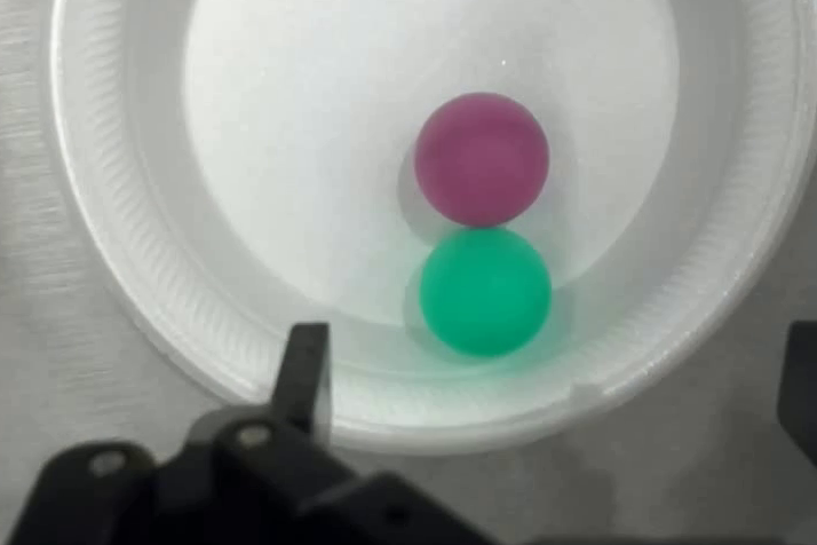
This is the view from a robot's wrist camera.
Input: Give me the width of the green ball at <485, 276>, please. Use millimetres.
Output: Approx. 38 mm
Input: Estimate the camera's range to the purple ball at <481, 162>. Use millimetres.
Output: Approx. 227 mm
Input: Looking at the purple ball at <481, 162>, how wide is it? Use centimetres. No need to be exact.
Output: Approx. 4 cm
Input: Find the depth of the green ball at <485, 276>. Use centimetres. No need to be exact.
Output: Approx. 24 cm
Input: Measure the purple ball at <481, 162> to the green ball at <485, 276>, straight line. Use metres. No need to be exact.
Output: Approx. 0.04 m
